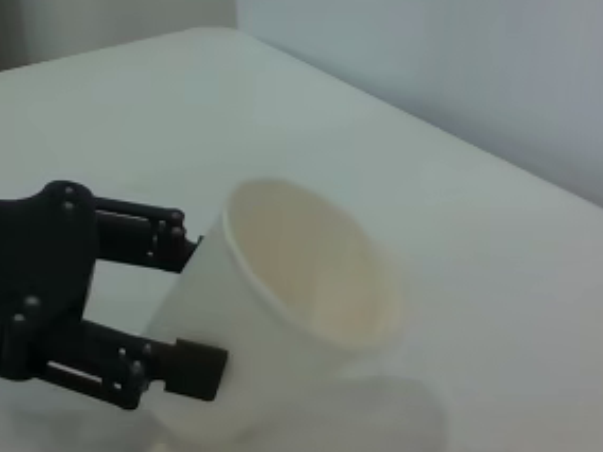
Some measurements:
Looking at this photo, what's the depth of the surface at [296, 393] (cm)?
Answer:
44.9cm.
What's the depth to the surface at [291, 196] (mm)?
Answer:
Maybe 469mm.
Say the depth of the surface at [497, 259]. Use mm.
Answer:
It's roughly 619mm from the lens.
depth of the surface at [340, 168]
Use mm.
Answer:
It's 717mm away.
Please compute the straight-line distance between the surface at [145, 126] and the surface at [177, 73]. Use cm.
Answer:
Somewhere around 9.2cm.
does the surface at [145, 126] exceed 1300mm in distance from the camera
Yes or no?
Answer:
No.
